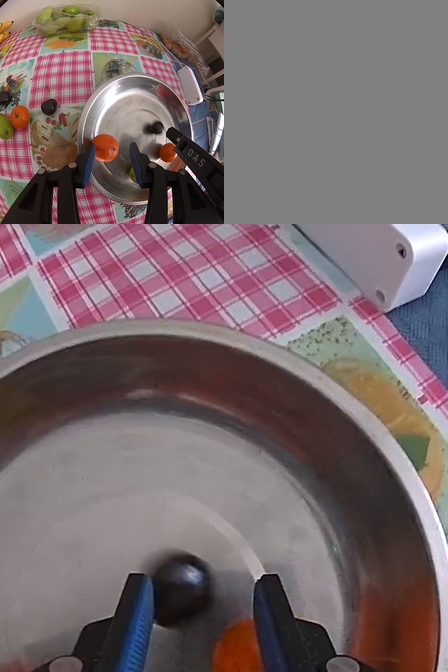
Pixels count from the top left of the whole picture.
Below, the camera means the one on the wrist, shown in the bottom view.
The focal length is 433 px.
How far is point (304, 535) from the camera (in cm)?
16.5
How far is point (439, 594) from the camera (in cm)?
12.3
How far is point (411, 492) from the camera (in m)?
0.13
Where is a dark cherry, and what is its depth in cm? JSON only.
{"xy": [184, 589], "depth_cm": 15.6}
